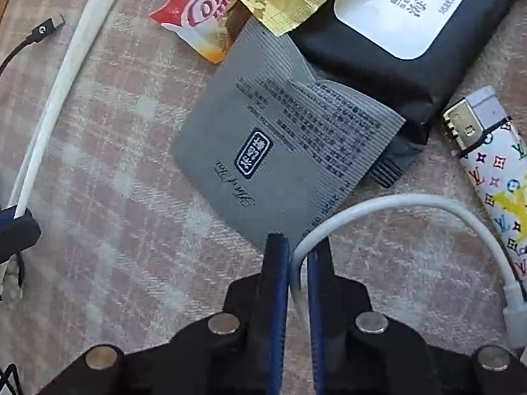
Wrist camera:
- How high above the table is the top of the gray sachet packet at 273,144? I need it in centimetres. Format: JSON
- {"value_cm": 2.2}
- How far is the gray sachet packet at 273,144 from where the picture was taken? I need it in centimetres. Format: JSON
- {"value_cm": 14.7}
